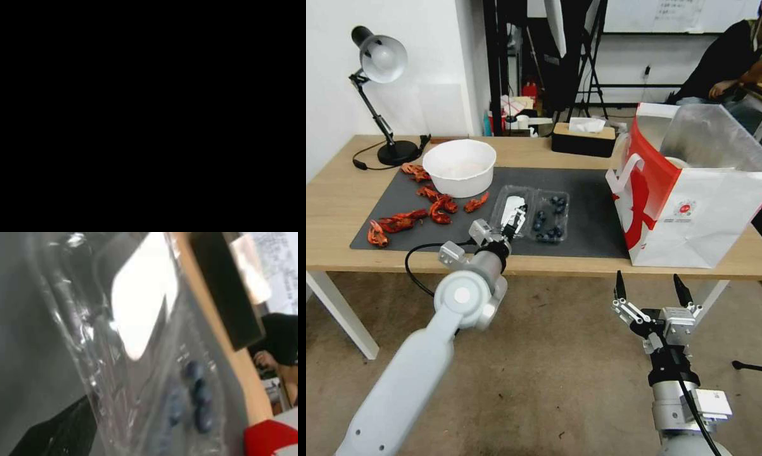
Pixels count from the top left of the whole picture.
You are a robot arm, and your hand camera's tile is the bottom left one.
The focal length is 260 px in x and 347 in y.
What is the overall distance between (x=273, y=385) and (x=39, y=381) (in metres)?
1.75

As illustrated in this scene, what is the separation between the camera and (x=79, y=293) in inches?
7.56

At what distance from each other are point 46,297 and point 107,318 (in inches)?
1.93

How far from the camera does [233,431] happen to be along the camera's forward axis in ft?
1.32

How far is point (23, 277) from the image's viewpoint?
16.5 centimetres

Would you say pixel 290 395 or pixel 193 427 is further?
pixel 290 395

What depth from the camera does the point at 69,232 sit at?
20.9 cm

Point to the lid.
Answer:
[143, 294]

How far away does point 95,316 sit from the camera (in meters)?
0.20

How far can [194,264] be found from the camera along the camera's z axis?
0.55 meters

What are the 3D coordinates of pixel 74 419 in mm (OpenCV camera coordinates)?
(-27, 21, 99)

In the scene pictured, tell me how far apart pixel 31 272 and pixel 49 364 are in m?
0.04

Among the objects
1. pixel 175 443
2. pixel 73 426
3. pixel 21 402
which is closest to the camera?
pixel 73 426

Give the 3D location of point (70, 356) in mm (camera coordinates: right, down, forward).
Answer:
(-48, 6, 172)

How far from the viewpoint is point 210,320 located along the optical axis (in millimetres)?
516

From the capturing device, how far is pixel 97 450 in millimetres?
163

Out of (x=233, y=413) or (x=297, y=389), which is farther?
(x=297, y=389)

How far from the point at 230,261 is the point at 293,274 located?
2.31 meters
